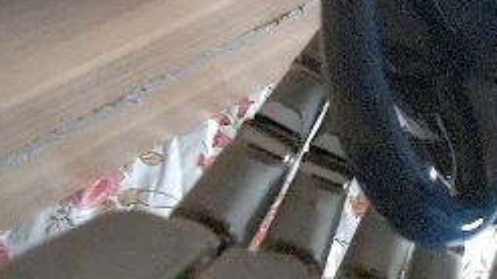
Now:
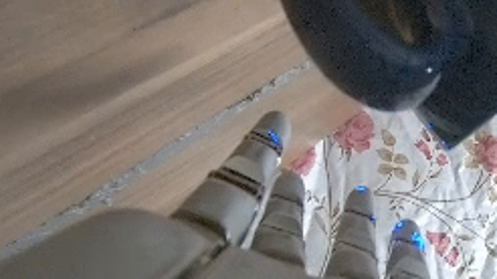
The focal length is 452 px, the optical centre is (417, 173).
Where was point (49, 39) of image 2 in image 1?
[87, 5]
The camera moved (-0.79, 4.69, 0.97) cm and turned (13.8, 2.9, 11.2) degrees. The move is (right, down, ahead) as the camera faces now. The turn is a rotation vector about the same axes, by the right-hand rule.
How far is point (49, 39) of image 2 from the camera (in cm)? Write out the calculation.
In image 1: (87, 5)
Lens distortion: small, but non-square pixels can throw off triangulation
Estimated depth: about 14.3 cm
